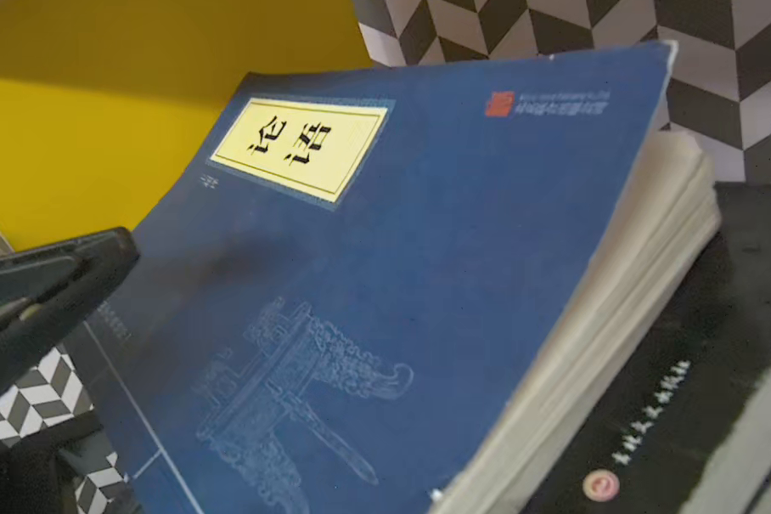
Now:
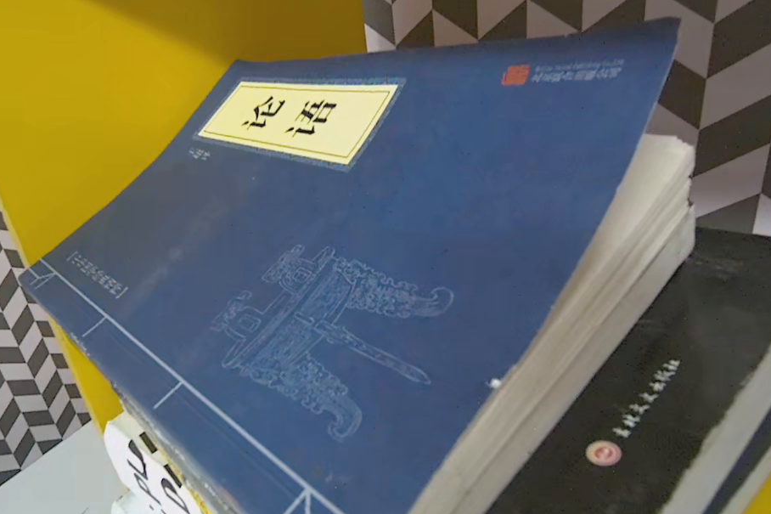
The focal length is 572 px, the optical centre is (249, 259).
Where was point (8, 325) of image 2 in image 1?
hidden
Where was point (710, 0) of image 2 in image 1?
out of view
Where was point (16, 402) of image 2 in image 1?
hidden
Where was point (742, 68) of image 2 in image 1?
out of view
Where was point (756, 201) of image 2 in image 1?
out of view
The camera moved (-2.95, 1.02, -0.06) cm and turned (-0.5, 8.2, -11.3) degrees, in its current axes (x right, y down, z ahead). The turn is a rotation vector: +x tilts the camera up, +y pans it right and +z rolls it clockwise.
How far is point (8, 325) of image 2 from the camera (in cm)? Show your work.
Same point in image 1: hidden, so can't triangulate
Depth ≈ 56.0 cm
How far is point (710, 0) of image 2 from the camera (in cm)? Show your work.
Same point in image 1: out of view, so can't triangulate
Depth ≈ 24.7 cm
